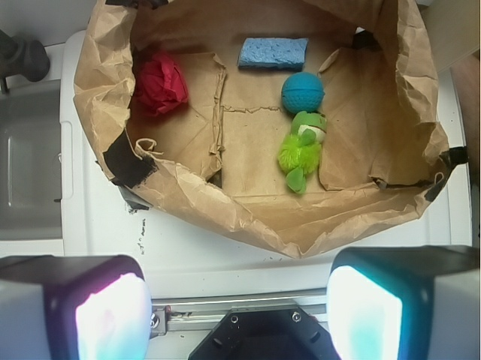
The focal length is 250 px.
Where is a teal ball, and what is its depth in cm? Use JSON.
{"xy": [304, 92], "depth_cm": 22.3}
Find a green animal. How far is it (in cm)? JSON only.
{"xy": [301, 150], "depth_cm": 22.3}
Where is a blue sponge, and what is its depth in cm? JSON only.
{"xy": [272, 53], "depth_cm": 24.0}
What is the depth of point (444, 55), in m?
0.233
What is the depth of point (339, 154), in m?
0.252
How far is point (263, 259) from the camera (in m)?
0.250
